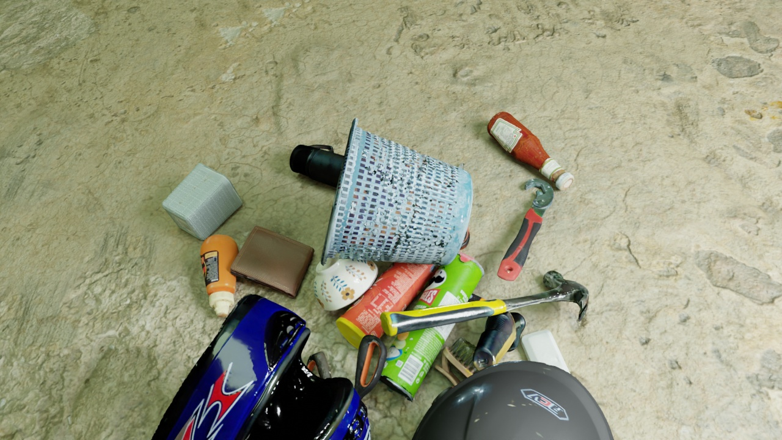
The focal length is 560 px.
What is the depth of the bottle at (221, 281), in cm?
98.6
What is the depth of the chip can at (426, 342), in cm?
86.3
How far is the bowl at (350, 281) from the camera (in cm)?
92.2
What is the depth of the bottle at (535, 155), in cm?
107.6
